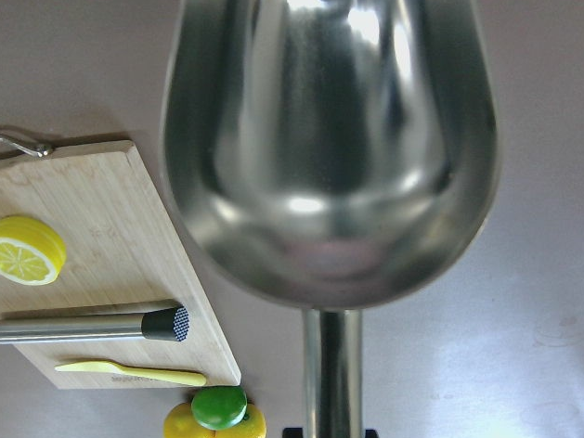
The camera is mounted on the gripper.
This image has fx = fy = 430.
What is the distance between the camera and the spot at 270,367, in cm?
50.7 cm
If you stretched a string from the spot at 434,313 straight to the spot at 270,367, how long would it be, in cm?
20.5 cm
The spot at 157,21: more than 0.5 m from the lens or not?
No
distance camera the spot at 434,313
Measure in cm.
42.0 cm
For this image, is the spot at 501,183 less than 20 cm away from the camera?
No
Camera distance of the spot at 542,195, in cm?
31.9 cm
